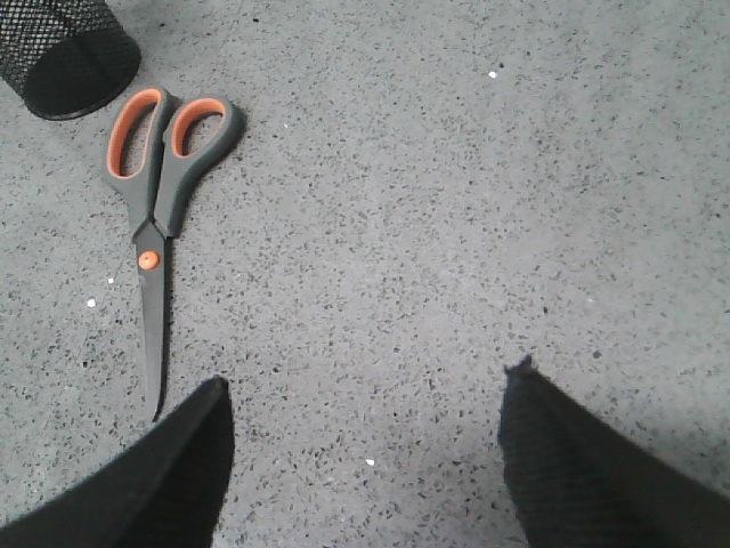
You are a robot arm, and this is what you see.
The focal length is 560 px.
Find the real distance, not the image one, between pixel (546, 488) and pixel (535, 57). (Unit: cm) Reply in plain English.
About 28.0 cm, straight-line.

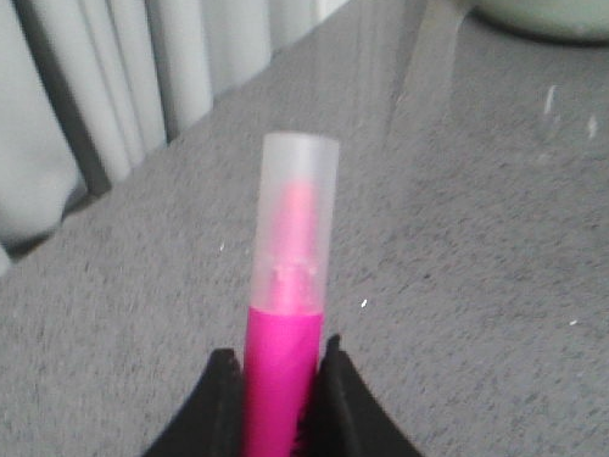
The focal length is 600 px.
Find the real distance, not the image one, between pixel (48, 59) and pixel (246, 56). (Unit: cm) Reply in plain English.
About 25.0 cm, straight-line.

